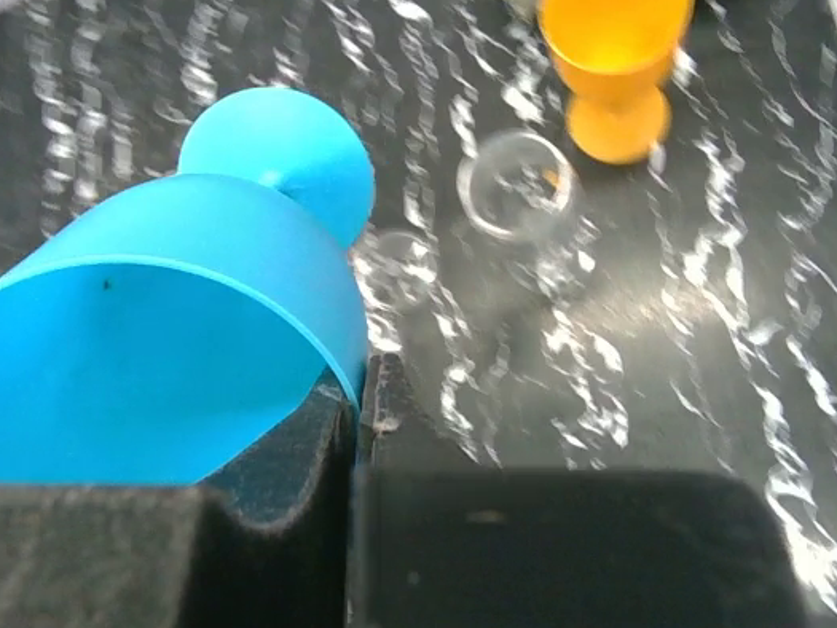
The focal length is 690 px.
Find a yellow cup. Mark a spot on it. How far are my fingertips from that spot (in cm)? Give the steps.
Where the fingertips would meet: at (363, 368), depth ≈ 14.9 cm
Yellow cup: at (616, 0), depth ≈ 41.2 cm
Forward = object depth - fingertip depth = 41.2 - 14.9 = 26.3 cm
Right of the fingertips ≈ 13.7 cm
Down from the fingertips ≈ -18.9 cm
Total distance = √(forward² + right² + down²) = √(26.3² + 13.7² + (-18.9)²) = 35.2 cm
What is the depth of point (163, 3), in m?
0.707
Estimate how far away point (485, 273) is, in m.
0.559
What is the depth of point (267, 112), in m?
0.254
